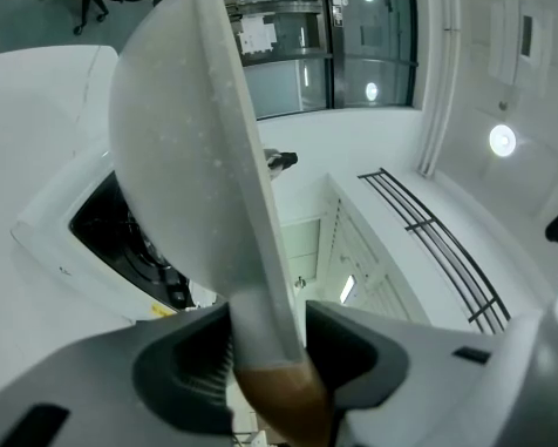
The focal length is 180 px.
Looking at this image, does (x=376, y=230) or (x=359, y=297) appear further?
(x=359, y=297)

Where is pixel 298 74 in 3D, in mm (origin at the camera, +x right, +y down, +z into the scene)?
(323, -2344, 2259)

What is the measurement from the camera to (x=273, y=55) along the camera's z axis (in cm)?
200.2

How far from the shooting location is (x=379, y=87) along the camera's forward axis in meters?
2.535

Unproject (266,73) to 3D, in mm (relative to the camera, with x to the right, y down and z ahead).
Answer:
(-173, -2294, 2182)

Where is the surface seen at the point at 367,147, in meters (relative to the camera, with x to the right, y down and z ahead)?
(1.707, -1.447, 3.024)

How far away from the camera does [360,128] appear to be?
2749mm

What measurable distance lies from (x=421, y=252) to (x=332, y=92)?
2.790m

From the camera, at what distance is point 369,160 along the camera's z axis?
322.6 cm

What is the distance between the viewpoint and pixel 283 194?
3.413 metres

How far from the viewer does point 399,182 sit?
297.5cm

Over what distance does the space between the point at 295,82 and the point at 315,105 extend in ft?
1.688

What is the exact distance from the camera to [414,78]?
7.827 ft

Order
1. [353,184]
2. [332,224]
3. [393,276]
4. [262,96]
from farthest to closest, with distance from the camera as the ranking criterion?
[332,224]
[353,184]
[262,96]
[393,276]

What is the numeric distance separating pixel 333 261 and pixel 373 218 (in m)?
2.673

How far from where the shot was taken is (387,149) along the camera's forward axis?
3.114 metres

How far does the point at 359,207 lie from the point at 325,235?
2005 mm

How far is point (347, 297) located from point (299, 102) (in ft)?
12.447

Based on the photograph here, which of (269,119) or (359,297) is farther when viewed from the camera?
(359,297)

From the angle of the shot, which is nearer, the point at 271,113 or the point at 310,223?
the point at 271,113

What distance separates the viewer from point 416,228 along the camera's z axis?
230.8cm

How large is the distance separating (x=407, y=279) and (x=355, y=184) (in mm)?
1815

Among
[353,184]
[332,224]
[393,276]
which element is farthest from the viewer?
[332,224]
